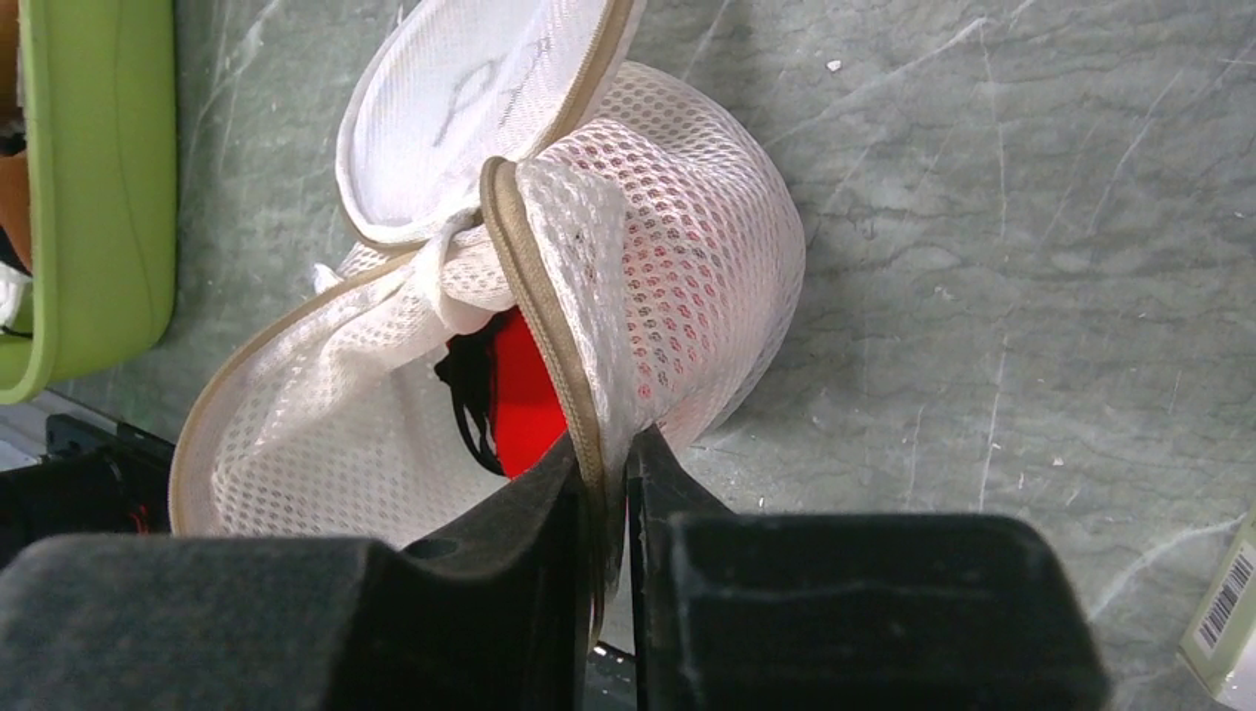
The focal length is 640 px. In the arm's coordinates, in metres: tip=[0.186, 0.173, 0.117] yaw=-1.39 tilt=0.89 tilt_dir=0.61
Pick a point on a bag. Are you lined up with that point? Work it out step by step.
Bag: pixel (560, 191)
Spot straight below the gripper: (753, 380)
Offset right in the image ≈ -0.002 m
Offset up in the image ≈ 0.052 m
Image right, in the arm's axes = (cos(yaw), sin(yaw)) = (cos(-1.39), sin(-1.39)) = (0.180, -0.984)
Image up, in the arm's axes = (-sin(yaw), cos(yaw)) = (0.984, 0.180)
Move = offset right × image right + offset up × image up = -0.002 × (0.180, -0.984) + 0.052 × (0.984, 0.180) = (0.051, 0.011) m
Target = tip + move = (0.186, 0.173) + (0.051, 0.011) = (0.237, 0.184) m
Distance to move = √(0.051² + 0.011²) = 0.052 m
Lined up (within 0.02 m)? 0.052 ≥ 0.02, so no
